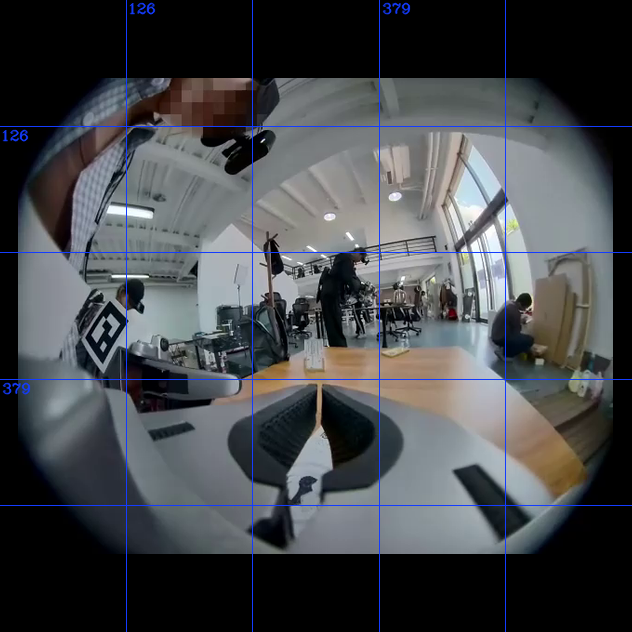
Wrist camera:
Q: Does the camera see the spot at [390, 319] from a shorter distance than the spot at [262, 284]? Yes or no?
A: yes
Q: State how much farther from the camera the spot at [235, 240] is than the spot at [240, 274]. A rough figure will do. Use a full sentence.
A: The depth of the spot at [235, 240] minus the depth of the spot at [240, 274] comes out to 0.6 metres.
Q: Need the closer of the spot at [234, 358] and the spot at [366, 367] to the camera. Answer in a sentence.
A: Of the spot at [234, 358] and the spot at [366, 367], the shallower in depth is the spot at [366, 367].
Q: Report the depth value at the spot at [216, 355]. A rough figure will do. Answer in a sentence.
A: Measured from the camera, the spot at [216, 355] is 1.3 metres away.
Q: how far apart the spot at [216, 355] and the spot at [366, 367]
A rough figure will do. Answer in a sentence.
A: The 3D distance between the spot at [216, 355] and the spot at [366, 367] comes to 1.5 metres.
